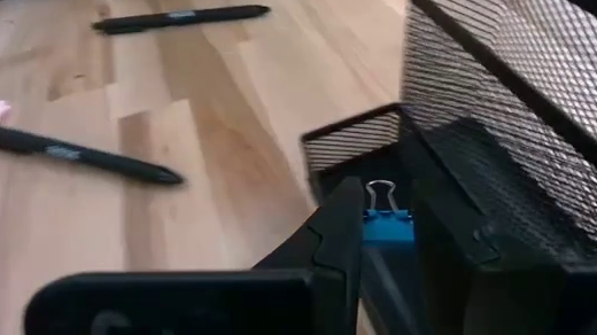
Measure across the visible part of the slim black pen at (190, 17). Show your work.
True size: about 14.6 cm
Edge pixels: (93, 28), (269, 9)
Size in pixels = sqrt((269 - 93)^2 + (28 - 9)^2) = 177 px
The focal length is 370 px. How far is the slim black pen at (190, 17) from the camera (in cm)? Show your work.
Distance from the camera = focal length * true size / size in pixels = 370 * 14.6 / 177 = 30.5 cm
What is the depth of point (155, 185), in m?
0.202
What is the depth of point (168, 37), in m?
0.300
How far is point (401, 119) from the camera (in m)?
0.187
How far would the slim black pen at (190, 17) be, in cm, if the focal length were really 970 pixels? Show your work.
Distance from the camera = focal length * true size / size in pixels = 970 * 14.6 / 177 = 80.0 cm
